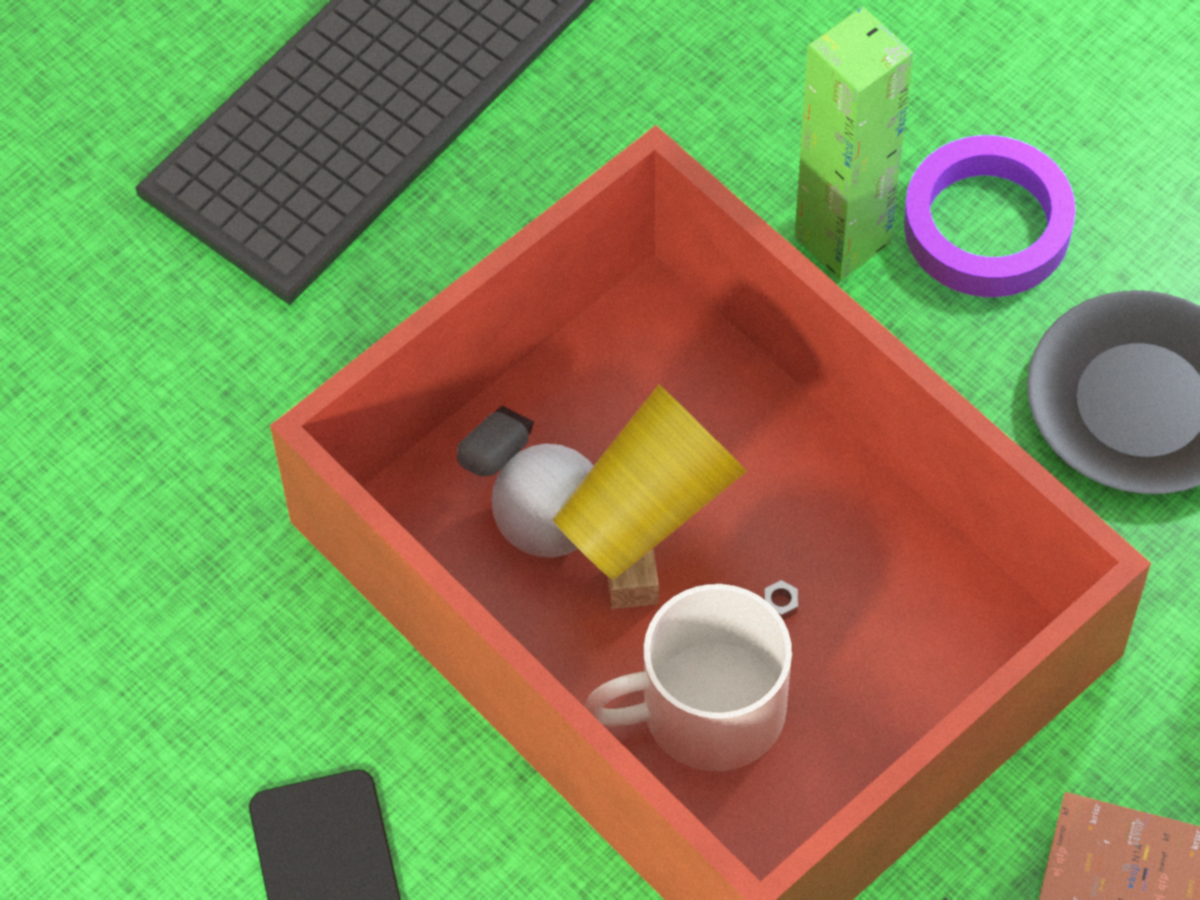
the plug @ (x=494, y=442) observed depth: 1.89 m
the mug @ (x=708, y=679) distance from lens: 1.89 m
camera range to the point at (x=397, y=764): 1.87 m
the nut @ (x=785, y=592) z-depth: 1.91 m
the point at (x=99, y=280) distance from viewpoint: 2.03 m
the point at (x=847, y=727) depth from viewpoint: 1.88 m
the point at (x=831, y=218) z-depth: 1.98 m
